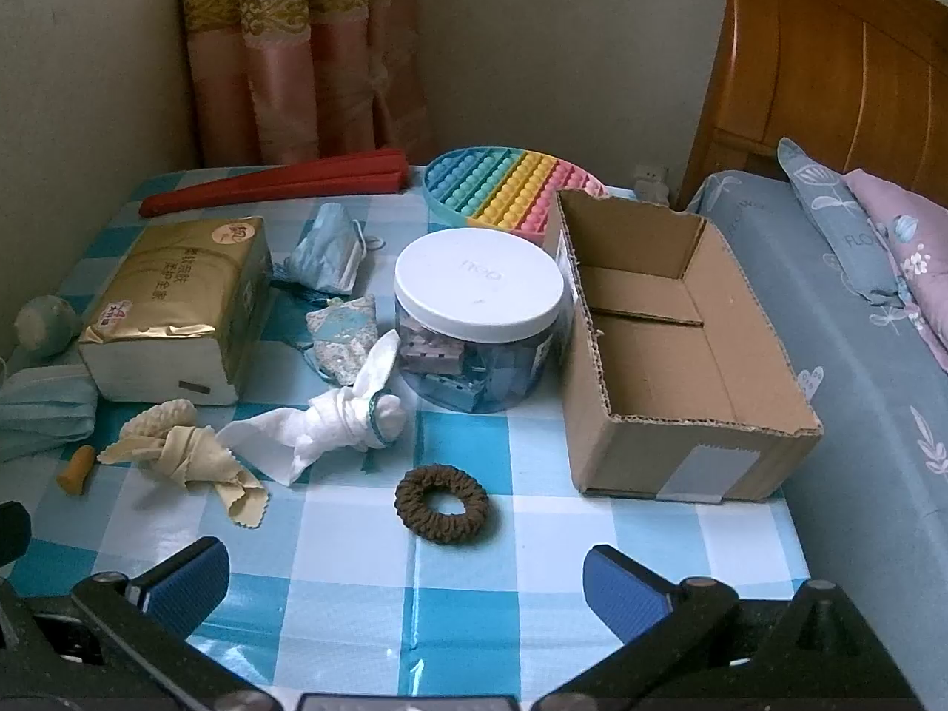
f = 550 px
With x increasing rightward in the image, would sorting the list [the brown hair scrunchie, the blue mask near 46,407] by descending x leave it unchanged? yes
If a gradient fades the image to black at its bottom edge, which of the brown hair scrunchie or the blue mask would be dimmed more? the brown hair scrunchie
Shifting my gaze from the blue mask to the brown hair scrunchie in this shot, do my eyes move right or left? right
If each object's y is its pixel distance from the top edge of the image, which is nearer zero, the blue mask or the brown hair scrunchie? the blue mask
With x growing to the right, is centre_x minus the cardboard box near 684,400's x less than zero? yes
